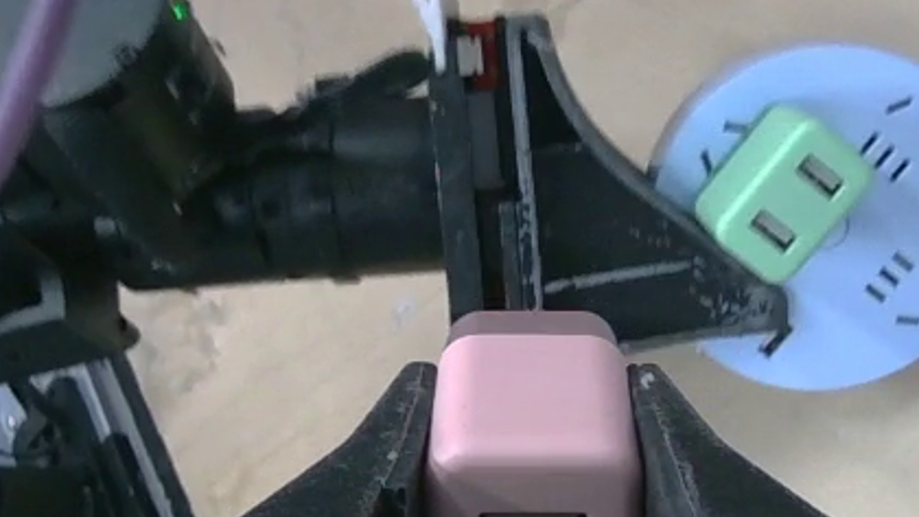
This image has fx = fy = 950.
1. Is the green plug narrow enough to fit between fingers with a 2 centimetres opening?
No
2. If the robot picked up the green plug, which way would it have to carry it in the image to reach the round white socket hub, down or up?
Down
